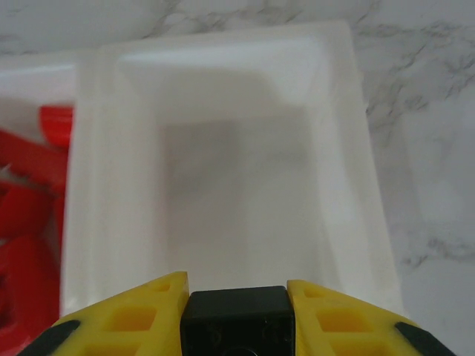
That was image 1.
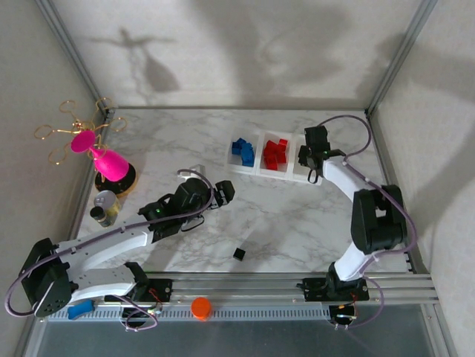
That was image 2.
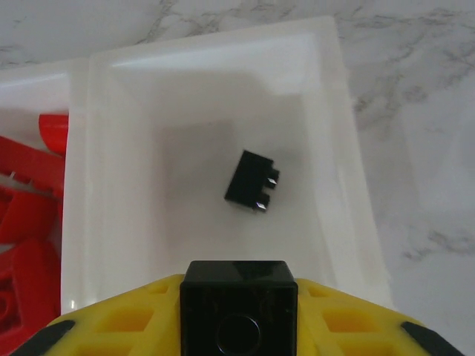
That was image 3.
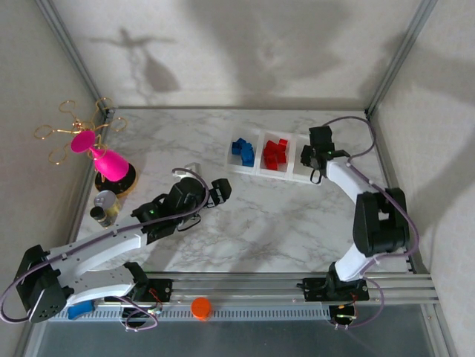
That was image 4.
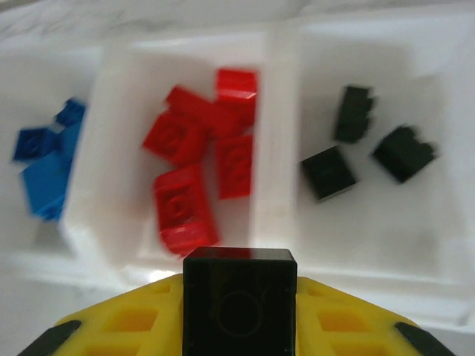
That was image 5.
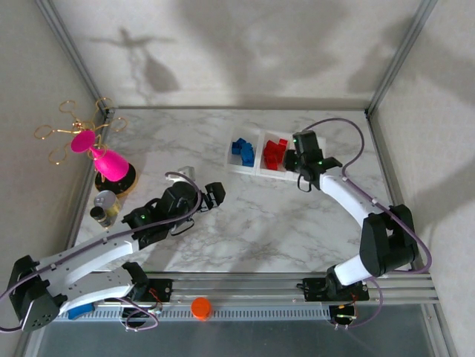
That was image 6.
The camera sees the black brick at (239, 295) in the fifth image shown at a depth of 8.1 centimetres.
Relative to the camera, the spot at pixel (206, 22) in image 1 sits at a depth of 23.6 centimetres.
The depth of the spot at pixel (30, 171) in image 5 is 21.5 centimetres.
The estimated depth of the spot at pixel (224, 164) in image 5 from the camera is 22.7 centimetres.
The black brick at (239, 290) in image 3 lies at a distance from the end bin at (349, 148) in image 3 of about 7.8 centimetres.
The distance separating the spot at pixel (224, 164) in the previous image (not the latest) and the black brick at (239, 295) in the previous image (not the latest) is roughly 15.3 centimetres.
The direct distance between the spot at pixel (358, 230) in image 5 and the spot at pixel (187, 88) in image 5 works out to 17.8 centimetres.
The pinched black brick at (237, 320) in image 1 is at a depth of 7.3 centimetres.
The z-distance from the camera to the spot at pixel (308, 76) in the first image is 15.9 centimetres.
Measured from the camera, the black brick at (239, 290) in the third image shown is 7.5 centimetres away.
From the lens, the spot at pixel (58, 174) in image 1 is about 17.5 centimetres away.
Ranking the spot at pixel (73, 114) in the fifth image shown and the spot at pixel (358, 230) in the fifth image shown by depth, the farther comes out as the spot at pixel (73, 114) in the fifth image shown.
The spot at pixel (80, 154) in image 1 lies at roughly 12.9 centimetres from the camera.
